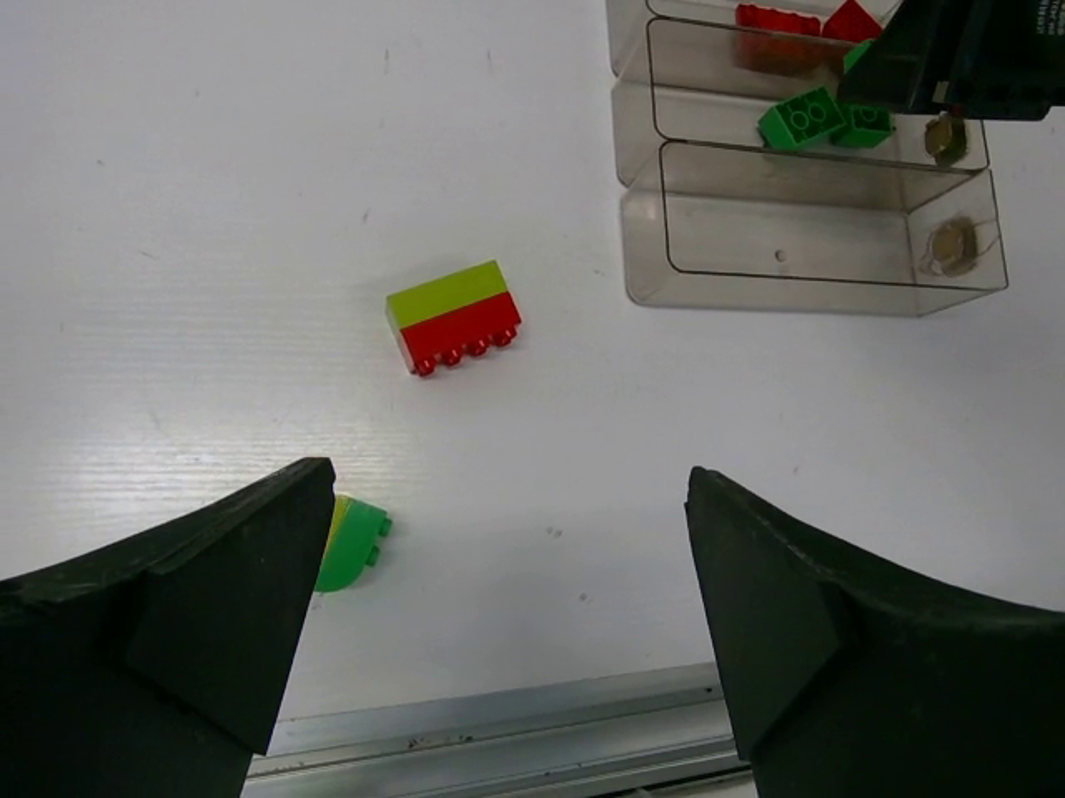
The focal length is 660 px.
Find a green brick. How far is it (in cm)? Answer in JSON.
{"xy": [804, 120], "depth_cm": 43.3}
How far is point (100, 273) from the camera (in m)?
0.337
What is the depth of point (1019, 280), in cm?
48.6
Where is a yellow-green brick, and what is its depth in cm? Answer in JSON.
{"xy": [475, 283], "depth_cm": 35.2}
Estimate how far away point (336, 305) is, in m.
0.363
